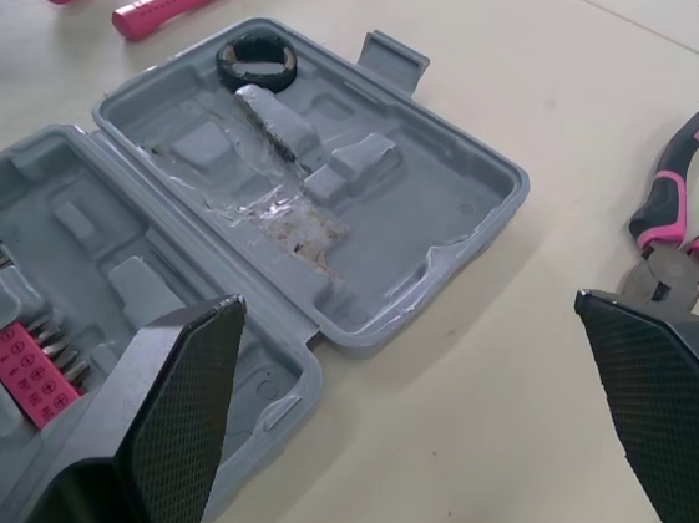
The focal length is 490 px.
[request] i need the depth for point (175, 232)
Give it in metres. A rough figure will do.
[reply] 0.22m
[request] Please verify whether the lens is less than 0.6m from point (623, 147). Answer yes or no.
[reply] Yes
[request] From where this photo was taken, how far away is point (163, 258) (metres)? A rough figure will do.
[reply] 0.21m
[request] Of the two, point (532, 497) and point (185, 257), which is closest to the camera?
[reply] Point (532, 497)
[request] Need depth of point (662, 198) from the camera. Give it in metres. A rough figure will do.
[reply] 0.22m
